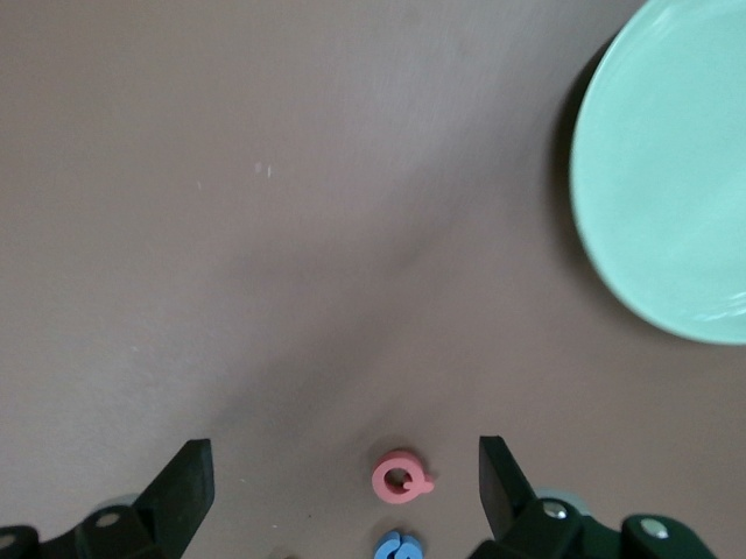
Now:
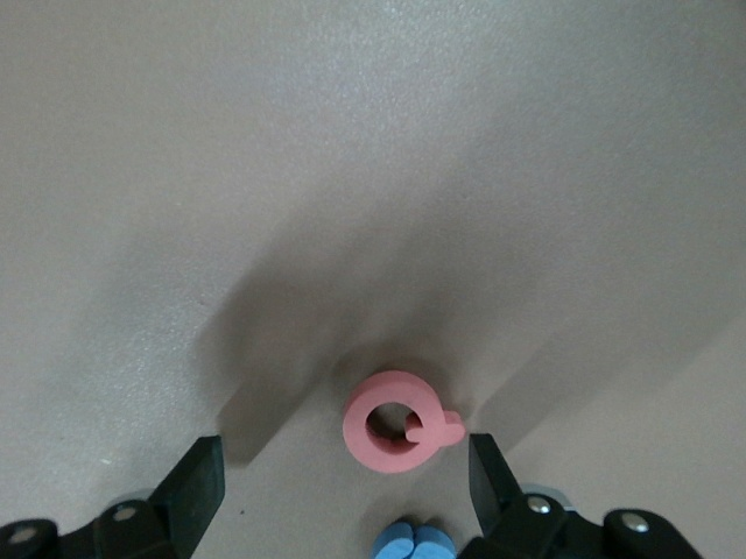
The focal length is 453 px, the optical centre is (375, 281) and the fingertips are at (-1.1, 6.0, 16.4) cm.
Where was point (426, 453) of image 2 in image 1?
[412, 495]
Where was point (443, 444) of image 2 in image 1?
[422, 491]
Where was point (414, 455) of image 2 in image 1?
[406, 496]
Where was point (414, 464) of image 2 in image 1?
[406, 500]
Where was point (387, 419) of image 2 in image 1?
[394, 476]
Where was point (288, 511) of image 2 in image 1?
[334, 519]
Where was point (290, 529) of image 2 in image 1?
[333, 529]
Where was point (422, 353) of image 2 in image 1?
[416, 444]
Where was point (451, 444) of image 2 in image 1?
[426, 492]
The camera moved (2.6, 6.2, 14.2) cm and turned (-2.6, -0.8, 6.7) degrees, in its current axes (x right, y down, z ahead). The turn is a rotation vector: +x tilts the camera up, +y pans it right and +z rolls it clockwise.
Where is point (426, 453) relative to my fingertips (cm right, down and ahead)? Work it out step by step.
Match in image 1: (412, 495)
Lens distortion: small, but the shift is too small to rely on once the turn is undone
Depth ≈ 14.7 cm
Right of the camera = (x - centre x) · depth / focal length = (426 - 375) · 14.7 / 453 = 1.7 cm
Down from the camera = (y - centre y) · depth / focal length = (453 - 281) · 14.7 / 453 = 5.6 cm
From the fingertips = (right, down, depth) - fingertips = (1.7, 5.6, 14.7) - (-1.1, 6.0, 16.4) = (2.8, -0.4, -1.7) cm
Would the fingertips close on that exact spot? maybe
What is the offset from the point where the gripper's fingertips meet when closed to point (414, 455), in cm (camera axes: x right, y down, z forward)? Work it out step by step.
Match in image 1: (406, 496)
Lens distortion: small
Without the rotation = (406, 496) rotated by (2.6, 0.8, -6.7) degrees = (435, 466)
Parallax in x = 435 - 414 = 21 px
Pixels from centre = 435 - 375 = 60 px
Depth = (focal length · move right - pixels from centre · move ahead) / parallax = (453 · 2.6 - 60 · 14.2) / 21 = (1177.8 - 852) / 21 = 325.8 / 21 = 15.5 cm
Right of the camera = (x - centre x) · depth / focal length = (414 - 375) · 15.5 / 453 = 1.3 cm
Down from the camera = (y - centre y) · depth / focal length = (455 - 281) · 15.5 / 453 = 6.0 cm
From the fingertips = (right, down, depth) - fingertips = (1.3, 6.0, 15.5) - (-1.1, 6.0, 16.4) = (2.4, 0.0, -0.9) cm
Would the fingertips close on that exact spot? maybe
